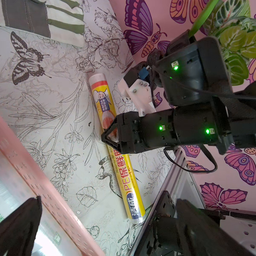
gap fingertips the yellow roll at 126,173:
21 centimeters
